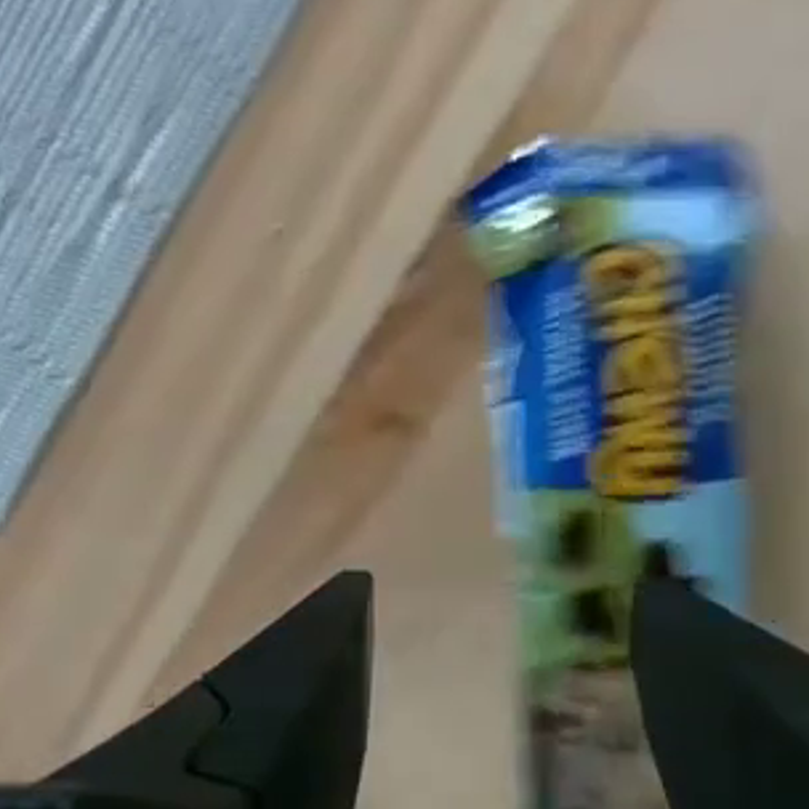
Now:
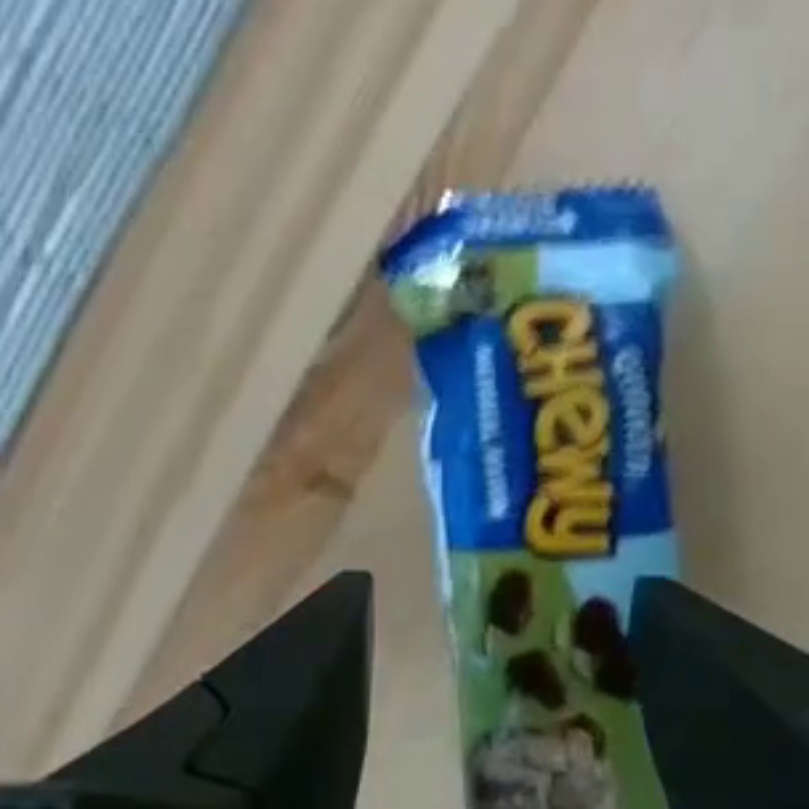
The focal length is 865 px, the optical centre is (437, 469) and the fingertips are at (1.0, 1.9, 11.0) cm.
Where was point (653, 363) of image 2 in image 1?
[727, 313]
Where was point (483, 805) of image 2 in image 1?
[533, 736]
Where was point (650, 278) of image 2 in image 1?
[730, 230]
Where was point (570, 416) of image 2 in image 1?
[642, 361]
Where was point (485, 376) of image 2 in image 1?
[556, 319]
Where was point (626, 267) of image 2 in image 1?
[707, 218]
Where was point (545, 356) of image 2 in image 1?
[619, 302]
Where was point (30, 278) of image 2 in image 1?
[116, 209]
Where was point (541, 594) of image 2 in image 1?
[605, 534]
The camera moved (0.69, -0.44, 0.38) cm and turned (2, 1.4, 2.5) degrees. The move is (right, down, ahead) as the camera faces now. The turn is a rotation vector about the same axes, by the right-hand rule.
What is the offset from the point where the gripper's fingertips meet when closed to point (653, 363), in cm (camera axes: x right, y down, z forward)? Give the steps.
In image 1: (727, 313)
Lens distortion: small
Without the rotation = (727, 313) rotated by (-2, -1.4, -2.5) degrees = (696, 333)
Disparity in x = 696 - 653 = 43 px
Pixels from centre = 696 - 437 = 259 px
Depth = (focal length × move right - pixels from centre × move ahead) / disparity = (865 × 0.69 - 259 × 0.38) / 43 = (596.85 - 98.42) / 43 = 498.43 / 43 = 11.6 cm
Right of the camera = (x - centre x) × depth / focal length = (653 - 437) × 11.6 / 865 = 2.9 cm
Down from the camera = (y - centre y) × depth / focal length = (363 - 469) × 11.6 / 865 = -1.4 cm
Offset = (right, down, depth) - fingertips = (2.9, -1.4, 11.6) - (1.0, 1.9, 11.0) = (1.9, -3.3, 0.6) cm
If I closed now, would that point be between the fingertips? no
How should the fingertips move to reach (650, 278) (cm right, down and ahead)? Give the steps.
In image 1: (730, 230)
Lens distortion: small
Without the rotation = (730, 230) rotated by (-2, -1.4, -2.5) degrees = (694, 252)
Disparity in x = 694 - 650 = 44 px
Pixels from centre = 694 - 437 = 257 px
Depth = (focal length × move right - pixels from centre × move ahead) / disparity = (865 × 0.69 - 257 × 0.38) / 44 = (596.85 - 97.66) / 44 = 499.19 / 44 = 11.3 cm
Right of the camera = (x - centre x) × depth / focal length = (650 - 437) × 11.3 / 865 = 2.8 cm
Down from the camera = (y - centre y) × depth / focal length = (278 - 469) × 11.3 / 865 = -2.5 cm
Offset = (right, down, depth) - fingertips = (2.8, -2.5, 11.3) - (1.0, 1.9, 11.0) = (1.8, -4.4, 0.3) cm
If I closed now, would that point be between the fingertips? no
